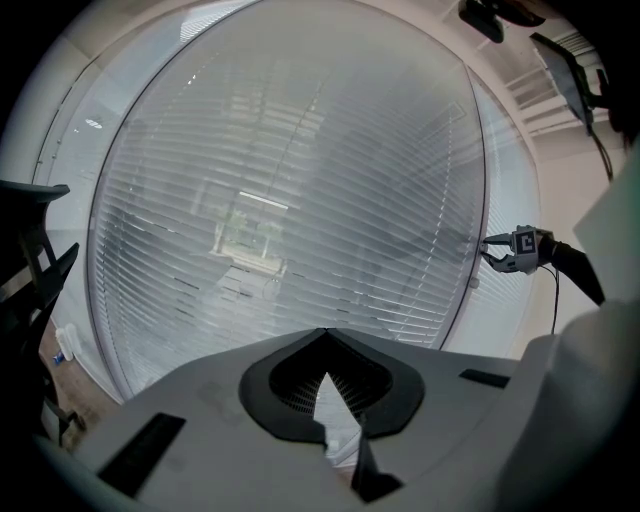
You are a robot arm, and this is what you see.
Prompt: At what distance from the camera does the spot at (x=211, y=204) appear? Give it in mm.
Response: Around 212 mm.

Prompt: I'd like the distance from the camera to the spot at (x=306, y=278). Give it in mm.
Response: Around 253 mm.

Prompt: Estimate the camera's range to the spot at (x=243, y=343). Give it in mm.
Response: Around 239 mm.

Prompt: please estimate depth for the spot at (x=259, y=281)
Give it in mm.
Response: Around 238 mm.

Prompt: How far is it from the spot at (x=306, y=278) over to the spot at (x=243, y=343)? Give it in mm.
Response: Around 174 mm.

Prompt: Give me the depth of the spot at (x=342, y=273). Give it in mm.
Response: Around 265 mm.

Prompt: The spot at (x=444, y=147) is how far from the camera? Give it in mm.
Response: Around 286 mm.

